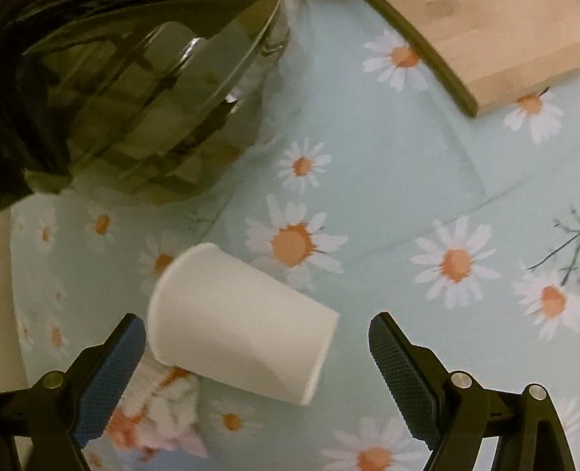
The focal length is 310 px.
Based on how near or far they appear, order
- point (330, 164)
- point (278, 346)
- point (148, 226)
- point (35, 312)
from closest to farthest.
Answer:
point (278, 346) < point (330, 164) < point (148, 226) < point (35, 312)

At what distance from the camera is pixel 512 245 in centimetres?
15.1

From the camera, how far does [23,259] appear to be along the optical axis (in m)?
0.320

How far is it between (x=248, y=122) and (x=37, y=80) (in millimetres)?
121

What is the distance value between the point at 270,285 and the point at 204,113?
94 mm

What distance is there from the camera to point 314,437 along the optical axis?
170mm

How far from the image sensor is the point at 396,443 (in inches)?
6.03

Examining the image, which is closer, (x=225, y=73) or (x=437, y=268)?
(x=225, y=73)

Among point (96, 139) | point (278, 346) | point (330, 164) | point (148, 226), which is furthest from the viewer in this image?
point (148, 226)

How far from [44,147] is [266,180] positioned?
0.482 ft

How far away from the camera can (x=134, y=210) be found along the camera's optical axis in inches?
9.77

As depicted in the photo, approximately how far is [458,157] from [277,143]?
12.4cm

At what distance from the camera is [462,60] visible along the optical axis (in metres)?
0.158

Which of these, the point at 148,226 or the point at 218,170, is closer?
the point at 218,170

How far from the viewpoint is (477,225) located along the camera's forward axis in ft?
0.525

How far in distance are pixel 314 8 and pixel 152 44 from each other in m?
0.206

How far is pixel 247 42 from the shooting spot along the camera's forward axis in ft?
0.381

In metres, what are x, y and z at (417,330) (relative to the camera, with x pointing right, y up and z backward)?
(0.075, -0.055, -0.163)

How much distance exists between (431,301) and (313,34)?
217 mm

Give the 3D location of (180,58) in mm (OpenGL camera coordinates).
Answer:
(-39, 66, -96)

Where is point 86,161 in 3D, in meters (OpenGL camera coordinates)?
(-0.087, 0.032, -0.109)

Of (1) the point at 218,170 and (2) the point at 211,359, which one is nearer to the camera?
(2) the point at 211,359

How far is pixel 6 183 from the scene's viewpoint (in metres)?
0.097
